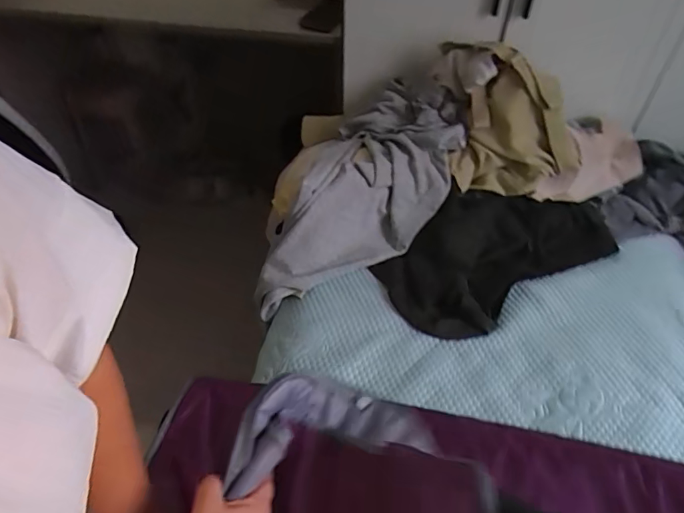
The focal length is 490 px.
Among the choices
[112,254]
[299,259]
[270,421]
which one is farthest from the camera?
[299,259]

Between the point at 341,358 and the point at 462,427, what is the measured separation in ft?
0.80

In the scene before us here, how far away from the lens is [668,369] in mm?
823

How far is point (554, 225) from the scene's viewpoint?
3.315 feet

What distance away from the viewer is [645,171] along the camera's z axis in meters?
1.04

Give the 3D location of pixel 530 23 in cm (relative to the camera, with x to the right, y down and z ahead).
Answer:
(38.8, -47.9, 99.8)

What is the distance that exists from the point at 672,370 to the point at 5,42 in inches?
73.38

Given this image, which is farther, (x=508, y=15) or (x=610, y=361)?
(x=508, y=15)

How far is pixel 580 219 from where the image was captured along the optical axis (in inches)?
40.25

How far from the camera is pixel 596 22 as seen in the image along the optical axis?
1.01m

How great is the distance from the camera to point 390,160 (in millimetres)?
1021

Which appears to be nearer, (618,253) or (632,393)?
(632,393)

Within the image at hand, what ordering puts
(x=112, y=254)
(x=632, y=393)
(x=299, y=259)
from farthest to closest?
(x=299, y=259) → (x=632, y=393) → (x=112, y=254)

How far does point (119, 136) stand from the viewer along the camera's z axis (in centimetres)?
160.8

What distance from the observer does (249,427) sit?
1.571 feet

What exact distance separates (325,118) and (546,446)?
90.1cm

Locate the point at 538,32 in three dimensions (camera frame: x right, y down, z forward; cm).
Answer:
(41.7, -47.6, 103.3)

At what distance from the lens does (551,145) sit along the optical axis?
97.9 centimetres

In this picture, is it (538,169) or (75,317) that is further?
(538,169)

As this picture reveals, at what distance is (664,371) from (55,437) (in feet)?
2.94

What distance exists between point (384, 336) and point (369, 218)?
251 millimetres

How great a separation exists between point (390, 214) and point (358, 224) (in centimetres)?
7.0

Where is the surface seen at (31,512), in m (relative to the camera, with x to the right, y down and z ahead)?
(-0.168, 0.139, 0.265)
